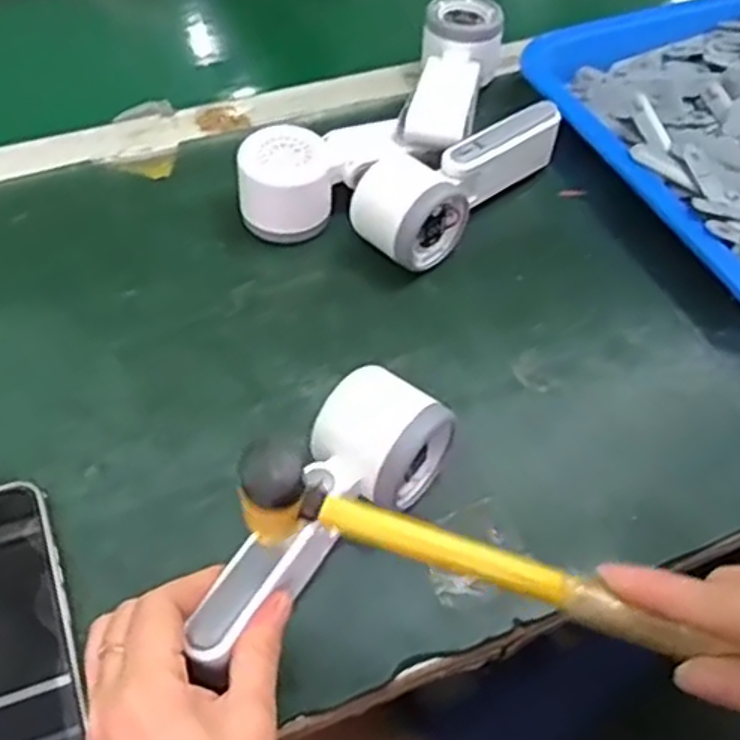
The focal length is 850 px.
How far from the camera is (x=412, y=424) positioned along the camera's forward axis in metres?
0.415

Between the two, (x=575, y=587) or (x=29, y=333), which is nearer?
(x=575, y=587)

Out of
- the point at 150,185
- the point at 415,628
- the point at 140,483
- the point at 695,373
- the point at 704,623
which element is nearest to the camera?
the point at 704,623

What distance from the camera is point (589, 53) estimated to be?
670mm

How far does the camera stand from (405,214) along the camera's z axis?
50.9cm

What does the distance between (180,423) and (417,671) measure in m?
0.183

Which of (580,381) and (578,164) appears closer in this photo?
(580,381)

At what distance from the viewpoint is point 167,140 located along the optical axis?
61.5 centimetres

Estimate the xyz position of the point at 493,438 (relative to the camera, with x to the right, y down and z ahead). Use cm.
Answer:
(6.7, 3.7, 46.3)

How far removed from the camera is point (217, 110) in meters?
0.639

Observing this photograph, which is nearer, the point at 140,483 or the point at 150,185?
the point at 140,483

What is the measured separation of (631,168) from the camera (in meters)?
0.562

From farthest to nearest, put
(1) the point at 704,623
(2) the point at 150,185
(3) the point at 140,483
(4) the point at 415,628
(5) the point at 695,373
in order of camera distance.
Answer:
(2) the point at 150,185, (5) the point at 695,373, (3) the point at 140,483, (4) the point at 415,628, (1) the point at 704,623

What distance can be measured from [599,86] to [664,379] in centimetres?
26.5

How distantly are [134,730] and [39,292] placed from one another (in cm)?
30.1

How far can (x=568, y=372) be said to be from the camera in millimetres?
492

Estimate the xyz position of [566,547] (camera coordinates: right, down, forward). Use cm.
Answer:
(9.8, 8.8, 42.1)

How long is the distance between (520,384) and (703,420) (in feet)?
0.334

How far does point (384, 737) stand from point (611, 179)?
398 mm

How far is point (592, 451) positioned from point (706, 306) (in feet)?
0.446

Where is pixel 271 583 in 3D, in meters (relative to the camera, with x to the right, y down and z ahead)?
(-0.042, 0.091, 0.362)

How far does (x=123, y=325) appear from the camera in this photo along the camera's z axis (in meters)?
0.510

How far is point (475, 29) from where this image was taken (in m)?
0.629
